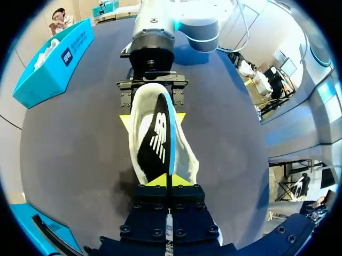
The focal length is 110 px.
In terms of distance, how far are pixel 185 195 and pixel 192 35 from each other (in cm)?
33.1

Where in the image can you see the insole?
(156, 144)

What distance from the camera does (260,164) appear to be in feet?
0.84

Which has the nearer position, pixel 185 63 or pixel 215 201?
pixel 215 201

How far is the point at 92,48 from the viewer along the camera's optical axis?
295mm

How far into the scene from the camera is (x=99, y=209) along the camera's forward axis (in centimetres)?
16.4

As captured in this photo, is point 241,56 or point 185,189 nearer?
point 185,189

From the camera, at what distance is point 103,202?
0.565 feet

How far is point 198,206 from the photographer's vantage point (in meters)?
0.07

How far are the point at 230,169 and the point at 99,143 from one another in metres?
0.31

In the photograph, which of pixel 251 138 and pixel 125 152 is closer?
pixel 125 152

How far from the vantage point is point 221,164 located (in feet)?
0.78

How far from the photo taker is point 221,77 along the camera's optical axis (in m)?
0.33

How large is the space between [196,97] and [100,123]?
245 mm

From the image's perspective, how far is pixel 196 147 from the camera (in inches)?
9.51

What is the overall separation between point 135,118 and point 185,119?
0.14 metres

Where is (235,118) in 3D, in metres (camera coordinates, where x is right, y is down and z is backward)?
(0.188, -0.035, -0.285)

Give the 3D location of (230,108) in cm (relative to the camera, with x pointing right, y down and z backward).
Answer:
(17.5, -6.5, -29.2)
